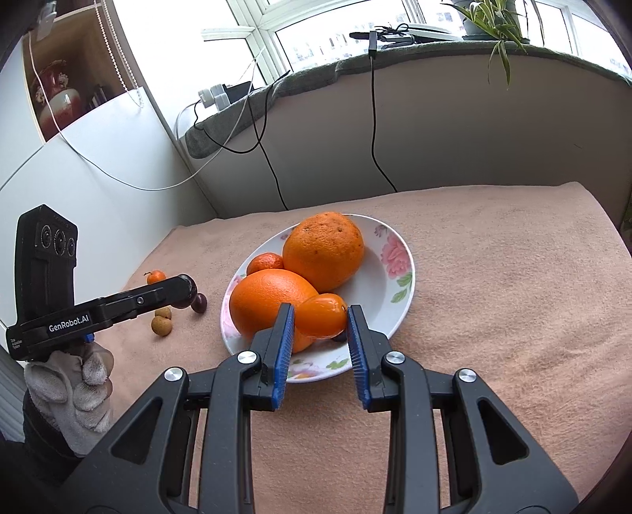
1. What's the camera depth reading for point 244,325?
16.5 centimeters
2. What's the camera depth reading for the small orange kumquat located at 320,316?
11.2 centimeters
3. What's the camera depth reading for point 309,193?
50.5 centimeters
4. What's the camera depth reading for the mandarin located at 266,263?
21.7 centimeters
